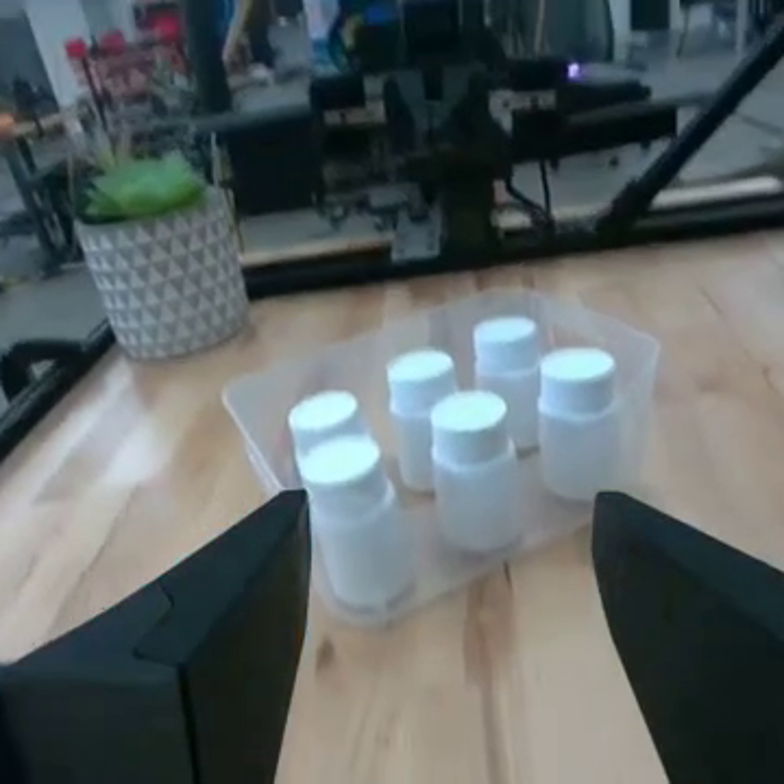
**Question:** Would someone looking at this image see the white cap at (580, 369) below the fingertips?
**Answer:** No

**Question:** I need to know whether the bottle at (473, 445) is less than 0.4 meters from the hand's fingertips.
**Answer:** Yes

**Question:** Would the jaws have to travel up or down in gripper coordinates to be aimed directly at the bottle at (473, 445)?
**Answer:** Down

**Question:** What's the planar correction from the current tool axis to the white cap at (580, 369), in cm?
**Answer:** Right 8.5 centimeters and down 5.2 centimeters

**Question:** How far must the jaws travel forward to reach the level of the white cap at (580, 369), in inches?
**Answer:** 9.6 inches

